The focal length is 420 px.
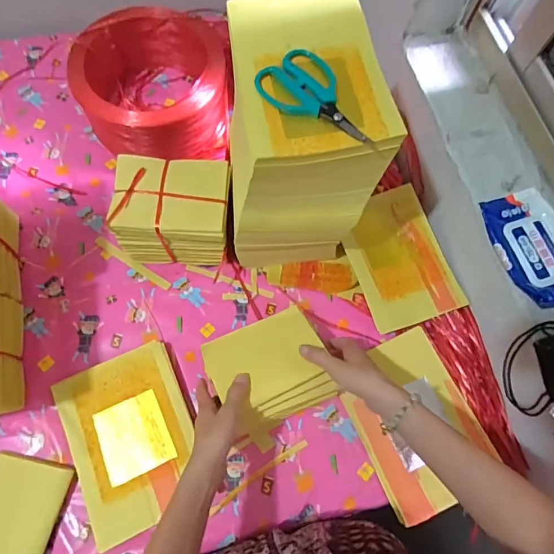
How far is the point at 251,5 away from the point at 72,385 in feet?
1.86

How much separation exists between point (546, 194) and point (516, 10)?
33.9cm

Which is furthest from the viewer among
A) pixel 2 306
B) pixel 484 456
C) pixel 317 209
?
pixel 2 306

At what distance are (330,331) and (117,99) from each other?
1.926 ft

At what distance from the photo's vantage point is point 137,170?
1.970ft

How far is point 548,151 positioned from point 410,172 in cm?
22.1

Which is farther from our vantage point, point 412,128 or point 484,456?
point 412,128

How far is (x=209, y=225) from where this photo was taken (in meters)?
0.59

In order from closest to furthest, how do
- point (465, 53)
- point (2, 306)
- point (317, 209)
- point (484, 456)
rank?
point (484, 456)
point (317, 209)
point (2, 306)
point (465, 53)

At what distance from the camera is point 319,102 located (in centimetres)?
46.2

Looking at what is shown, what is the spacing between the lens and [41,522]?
0.55m

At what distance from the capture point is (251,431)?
0.61m

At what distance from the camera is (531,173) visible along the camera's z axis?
2.092 feet

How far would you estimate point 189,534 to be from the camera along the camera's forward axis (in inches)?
15.98

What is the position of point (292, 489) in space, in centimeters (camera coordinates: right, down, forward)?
(2.1, 29.6, 59.3)

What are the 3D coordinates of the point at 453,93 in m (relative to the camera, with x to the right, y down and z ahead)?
(0.290, -0.301, 0.687)

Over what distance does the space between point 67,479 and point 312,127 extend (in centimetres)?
55.9

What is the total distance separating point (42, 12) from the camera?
3.354 feet

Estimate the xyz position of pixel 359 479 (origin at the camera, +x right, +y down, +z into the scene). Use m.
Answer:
(0.116, 0.286, 0.600)

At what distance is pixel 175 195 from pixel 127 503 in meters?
0.42

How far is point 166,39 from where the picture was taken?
727 mm

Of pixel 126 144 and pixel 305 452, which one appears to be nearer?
pixel 305 452

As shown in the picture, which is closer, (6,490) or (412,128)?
(6,490)
